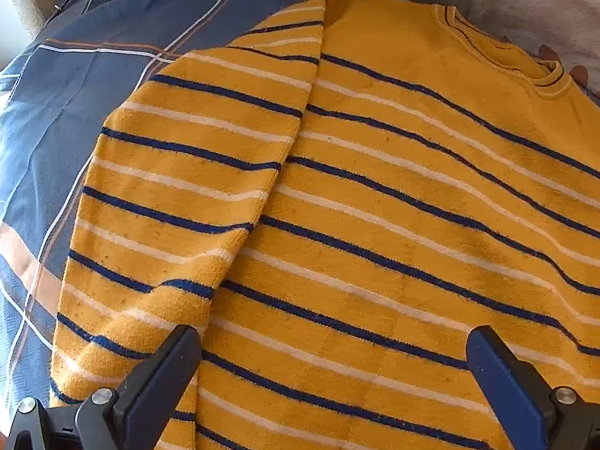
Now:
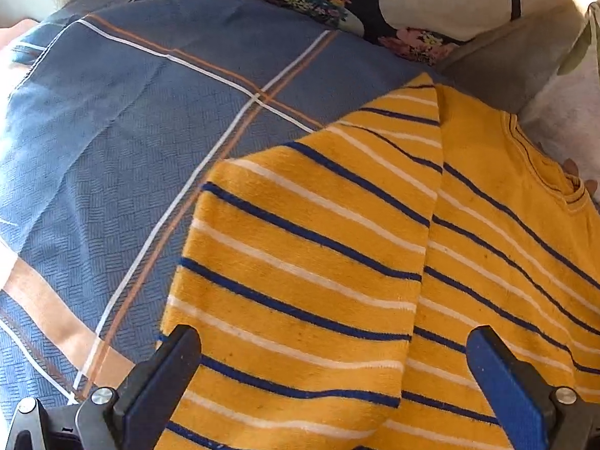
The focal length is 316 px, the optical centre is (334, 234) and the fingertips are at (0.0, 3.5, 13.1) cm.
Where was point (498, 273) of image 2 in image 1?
[408, 157]
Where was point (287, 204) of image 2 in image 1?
[151, 126]
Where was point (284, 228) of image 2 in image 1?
[150, 146]
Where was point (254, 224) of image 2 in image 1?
[130, 148]
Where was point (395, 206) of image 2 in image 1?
[254, 103]
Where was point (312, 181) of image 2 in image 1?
[168, 101]
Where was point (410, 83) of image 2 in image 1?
[302, 0]
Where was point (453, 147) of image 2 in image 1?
[342, 40]
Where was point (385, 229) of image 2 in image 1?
[240, 126]
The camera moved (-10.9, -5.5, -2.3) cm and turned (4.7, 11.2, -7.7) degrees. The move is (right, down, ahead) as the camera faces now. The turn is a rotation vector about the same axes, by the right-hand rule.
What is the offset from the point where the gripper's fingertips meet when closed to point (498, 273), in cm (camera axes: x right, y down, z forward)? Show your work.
In image 1: (408, 157)
Lens distortion: too large to triangulate
Depth ≈ 21.1 cm
Right of the camera ≈ 12.2 cm
Down from the camera ≈ 2.9 cm
Offset = (right, down, depth) - fingertips = (12.2, 2.9, 21.1) - (0.0, 3.5, 13.1) = (12.2, -0.6, 8.0) cm
Between the fingers? no
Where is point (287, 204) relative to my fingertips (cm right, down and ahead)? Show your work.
In image 1: (151, 126)
Lens distortion: too large to triangulate
Depth ≈ 16.8 cm
Right of the camera = (x - centre x) × depth / focal length = (287 - 334) × 16.8 / 316 = -2.5 cm
Down from the camera = (y - centre y) × depth / focal length = (204 - 234) × 16.8 / 316 = -1.6 cm
Offset = (right, down, depth) - fingertips = (-2.5, -1.6, 16.8) - (0.0, 3.5, 13.1) = (-2.5, -5.1, 3.7) cm
Between the fingers? no
